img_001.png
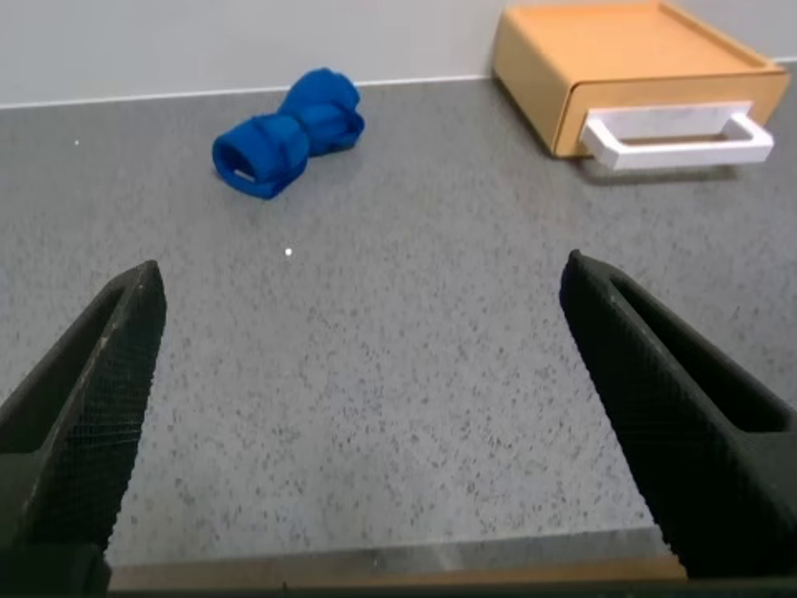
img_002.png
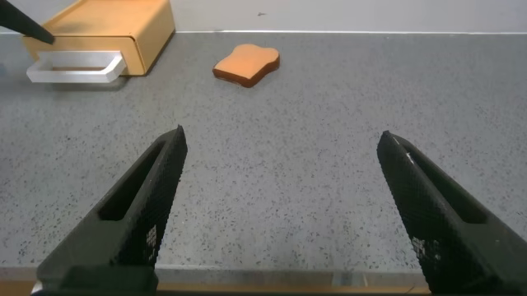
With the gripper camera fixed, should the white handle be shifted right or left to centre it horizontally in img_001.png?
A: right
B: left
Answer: B
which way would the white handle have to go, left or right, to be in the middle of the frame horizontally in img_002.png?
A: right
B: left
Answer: A
